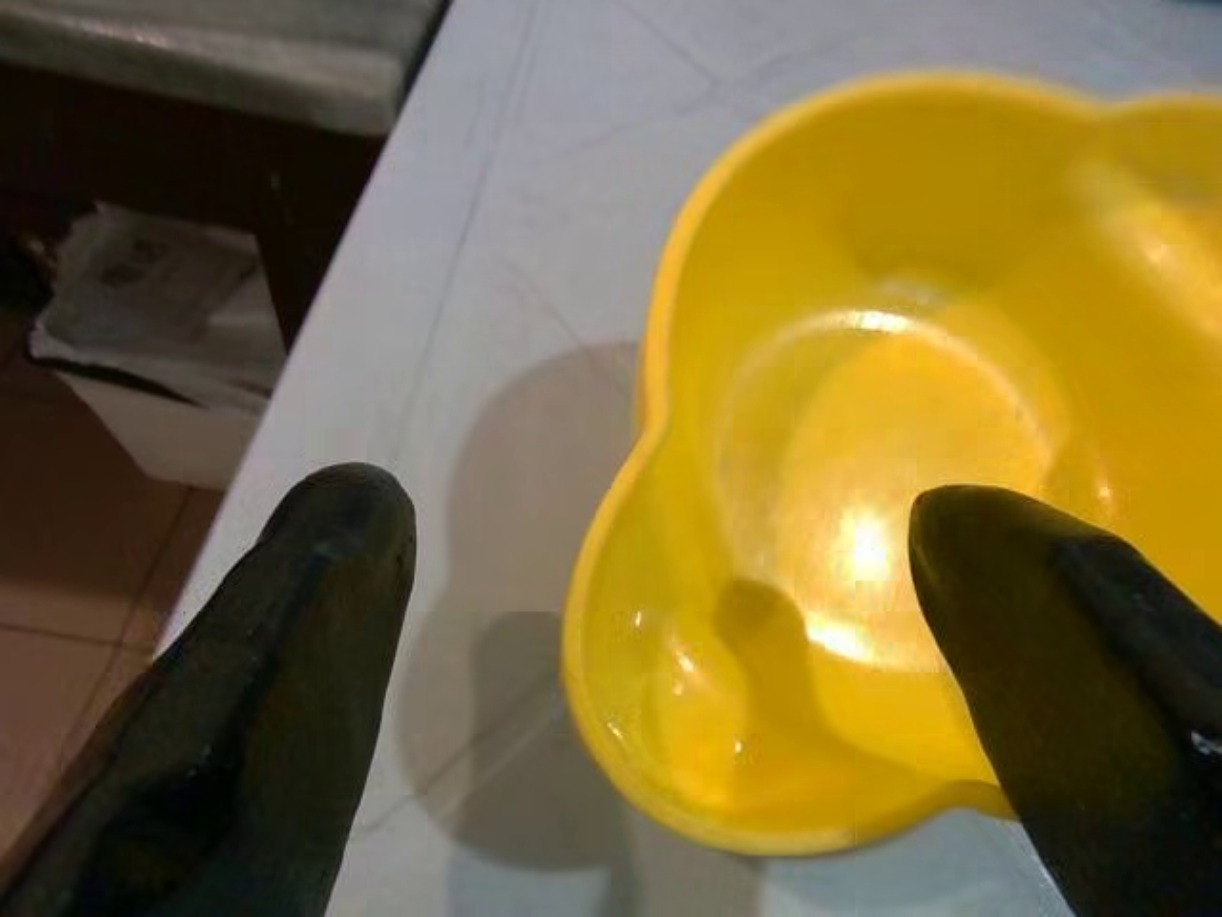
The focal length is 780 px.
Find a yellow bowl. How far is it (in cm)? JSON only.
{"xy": [940, 277], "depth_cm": 16.5}
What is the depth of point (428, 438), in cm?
16.6
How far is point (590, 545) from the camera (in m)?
0.099
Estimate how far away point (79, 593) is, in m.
0.786
